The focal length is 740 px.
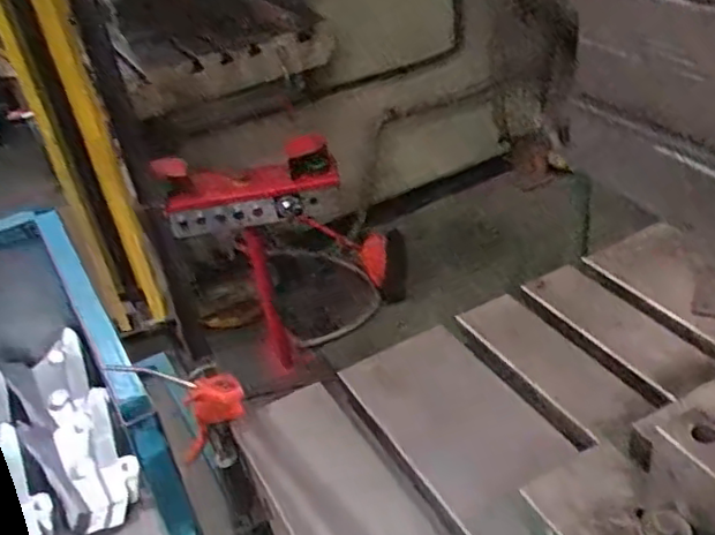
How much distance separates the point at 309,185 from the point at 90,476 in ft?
2.704

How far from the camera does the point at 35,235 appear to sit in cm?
118.2

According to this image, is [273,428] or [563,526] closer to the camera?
[563,526]

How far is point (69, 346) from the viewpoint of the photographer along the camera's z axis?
1.265 meters

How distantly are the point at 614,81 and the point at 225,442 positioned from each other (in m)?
0.682

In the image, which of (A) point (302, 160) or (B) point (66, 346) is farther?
(A) point (302, 160)

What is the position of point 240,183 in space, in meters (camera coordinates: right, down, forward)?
(-0.272, -0.195, 1.729)

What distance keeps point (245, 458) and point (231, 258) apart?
1499mm

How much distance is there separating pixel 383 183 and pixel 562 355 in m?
1.573

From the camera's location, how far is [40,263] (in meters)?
1.208

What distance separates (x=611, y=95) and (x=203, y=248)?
2.071m

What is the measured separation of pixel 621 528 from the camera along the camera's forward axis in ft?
2.040

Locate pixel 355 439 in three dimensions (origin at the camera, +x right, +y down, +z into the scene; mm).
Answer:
(-2, 182, 784)

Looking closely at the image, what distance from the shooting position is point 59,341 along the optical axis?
4.155ft

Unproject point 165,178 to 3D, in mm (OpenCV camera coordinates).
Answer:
(-441, -205, 1706)

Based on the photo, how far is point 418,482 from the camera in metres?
0.746

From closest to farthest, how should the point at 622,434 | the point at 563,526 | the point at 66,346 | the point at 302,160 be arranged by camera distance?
1. the point at 563,526
2. the point at 622,434
3. the point at 66,346
4. the point at 302,160

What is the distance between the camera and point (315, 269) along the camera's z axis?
7.917ft

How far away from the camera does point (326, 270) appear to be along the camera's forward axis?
7.989 ft

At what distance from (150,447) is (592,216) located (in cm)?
192.4

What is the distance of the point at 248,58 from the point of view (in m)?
1.897

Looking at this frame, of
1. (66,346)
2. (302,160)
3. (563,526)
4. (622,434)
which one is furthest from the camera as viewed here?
(302,160)

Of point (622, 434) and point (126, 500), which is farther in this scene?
point (126, 500)
